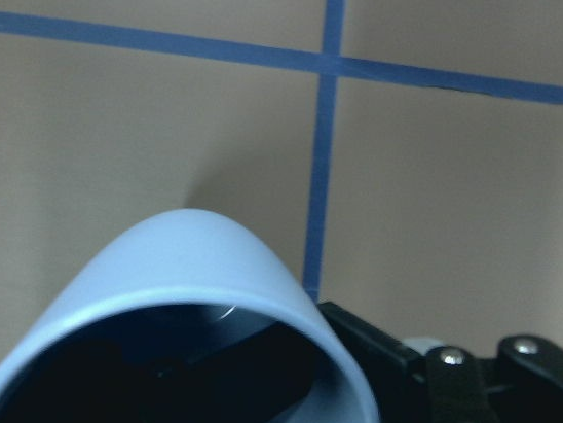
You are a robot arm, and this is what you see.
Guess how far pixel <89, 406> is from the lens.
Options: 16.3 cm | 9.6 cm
9.6 cm
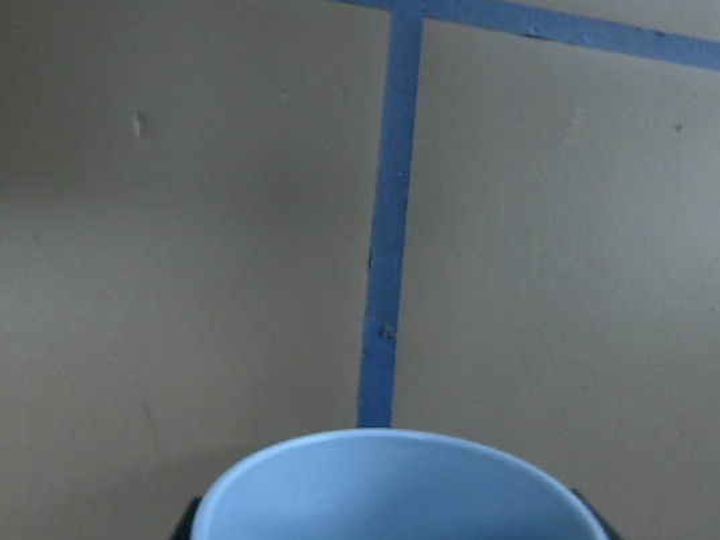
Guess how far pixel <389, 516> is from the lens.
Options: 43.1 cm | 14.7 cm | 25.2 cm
14.7 cm
